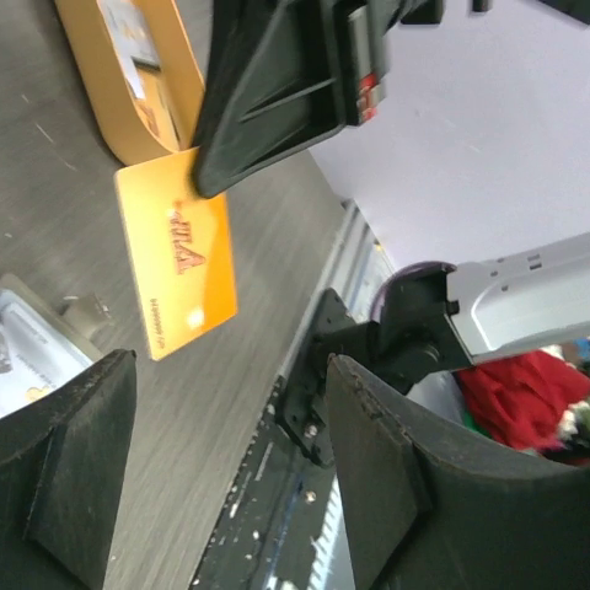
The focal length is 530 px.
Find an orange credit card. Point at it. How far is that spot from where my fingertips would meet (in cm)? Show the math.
Where the fingertips would meet: at (229, 362), depth ~ 14.9 cm
Orange credit card: at (175, 221), depth ~ 22.0 cm
Forward = object depth - fingertip depth = 22.0 - 14.9 = 7.1 cm
Right of the fingertips ~ -2.4 cm
Down from the fingertips ~ -5.0 cm
Straight-line distance = sqrt(forward**2 + right**2 + down**2) = sqrt(7.1**2 + (-2.4)**2 + (-5.0)**2) = 9.0 cm
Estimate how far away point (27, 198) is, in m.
0.322
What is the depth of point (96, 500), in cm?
10.6
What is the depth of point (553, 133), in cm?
61.5
